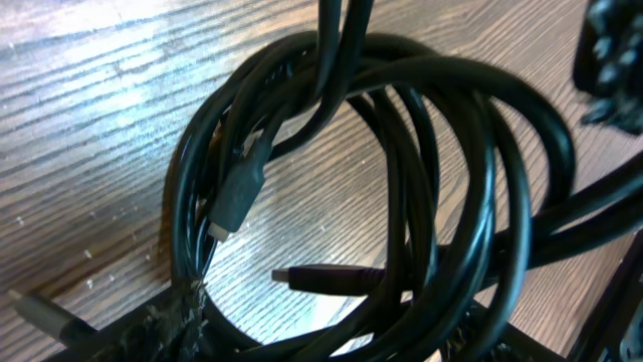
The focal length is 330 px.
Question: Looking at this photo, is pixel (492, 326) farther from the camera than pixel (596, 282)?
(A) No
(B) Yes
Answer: A

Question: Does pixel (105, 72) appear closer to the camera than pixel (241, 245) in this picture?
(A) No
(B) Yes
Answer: B

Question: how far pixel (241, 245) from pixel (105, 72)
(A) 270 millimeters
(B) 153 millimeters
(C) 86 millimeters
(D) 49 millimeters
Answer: C

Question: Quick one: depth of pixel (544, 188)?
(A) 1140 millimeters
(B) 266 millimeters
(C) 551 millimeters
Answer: B

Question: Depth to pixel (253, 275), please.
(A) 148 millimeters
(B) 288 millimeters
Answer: A

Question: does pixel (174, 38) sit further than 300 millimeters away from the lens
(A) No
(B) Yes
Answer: A

